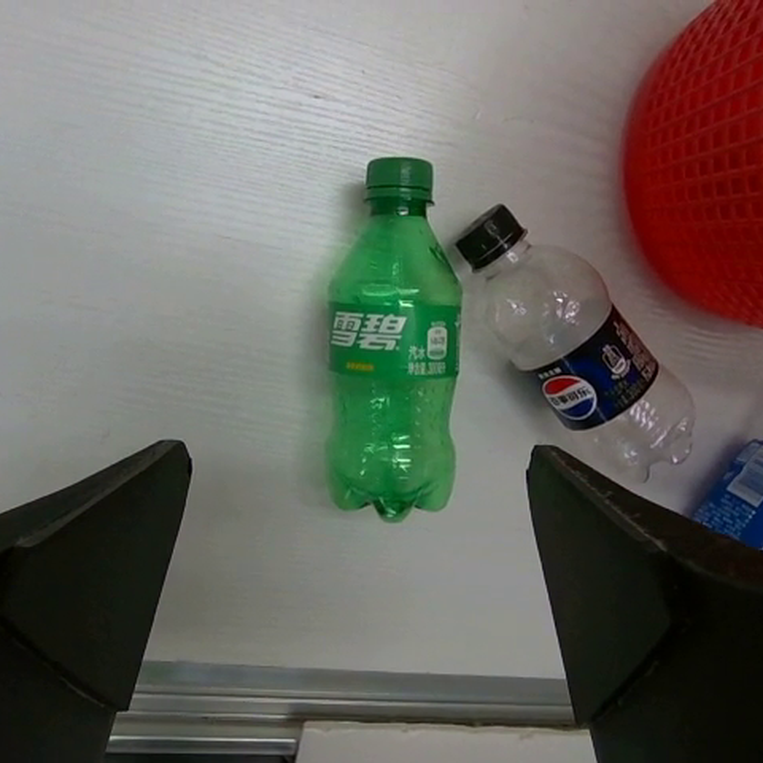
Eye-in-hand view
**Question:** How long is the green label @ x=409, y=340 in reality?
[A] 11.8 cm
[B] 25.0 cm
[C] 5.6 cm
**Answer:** [C]

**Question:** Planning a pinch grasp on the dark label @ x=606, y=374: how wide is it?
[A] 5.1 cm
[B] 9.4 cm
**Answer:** [A]

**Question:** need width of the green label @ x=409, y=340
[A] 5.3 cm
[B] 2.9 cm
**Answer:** [B]

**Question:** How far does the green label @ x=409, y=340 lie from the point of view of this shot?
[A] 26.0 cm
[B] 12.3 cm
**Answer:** [A]

